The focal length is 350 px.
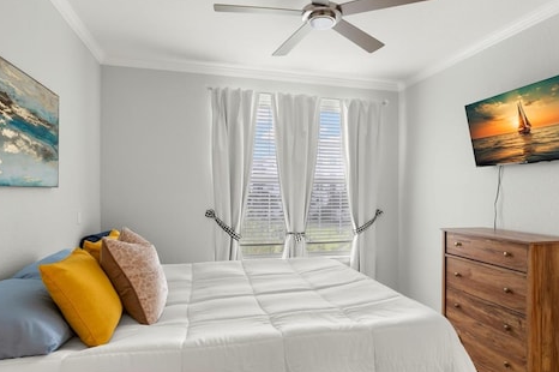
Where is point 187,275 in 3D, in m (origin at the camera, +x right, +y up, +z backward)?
(-0.66, -0.65, -2.58)

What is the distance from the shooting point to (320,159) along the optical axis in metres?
4.25

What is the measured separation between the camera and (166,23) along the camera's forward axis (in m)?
2.97

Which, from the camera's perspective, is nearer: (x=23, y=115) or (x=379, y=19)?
(x=23, y=115)

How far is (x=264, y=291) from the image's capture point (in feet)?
7.14

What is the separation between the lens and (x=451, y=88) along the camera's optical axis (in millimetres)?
3598

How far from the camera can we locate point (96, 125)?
3.55 meters

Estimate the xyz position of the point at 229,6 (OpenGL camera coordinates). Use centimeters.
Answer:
(-29, 106, -210)

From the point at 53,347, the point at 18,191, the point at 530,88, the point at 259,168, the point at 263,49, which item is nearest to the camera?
the point at 53,347

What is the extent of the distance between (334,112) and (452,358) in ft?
10.5

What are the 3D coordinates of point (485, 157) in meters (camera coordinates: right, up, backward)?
(1.79, 0.24, -3.00)

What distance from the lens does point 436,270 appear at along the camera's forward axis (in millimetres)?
3789

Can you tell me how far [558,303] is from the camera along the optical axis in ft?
7.30

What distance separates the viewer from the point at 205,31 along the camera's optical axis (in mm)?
3099

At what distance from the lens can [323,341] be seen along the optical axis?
4.93 ft

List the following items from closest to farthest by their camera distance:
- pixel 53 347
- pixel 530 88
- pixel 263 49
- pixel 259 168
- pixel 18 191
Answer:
pixel 53 347, pixel 18 191, pixel 530 88, pixel 263 49, pixel 259 168

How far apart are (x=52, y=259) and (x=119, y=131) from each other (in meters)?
1.98

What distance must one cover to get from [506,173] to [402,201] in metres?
1.55

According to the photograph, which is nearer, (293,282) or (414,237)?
(293,282)

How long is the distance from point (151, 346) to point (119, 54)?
10.5ft

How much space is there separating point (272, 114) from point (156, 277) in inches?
102

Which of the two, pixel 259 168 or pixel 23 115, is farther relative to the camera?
pixel 259 168

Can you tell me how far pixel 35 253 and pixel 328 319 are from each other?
1832 mm
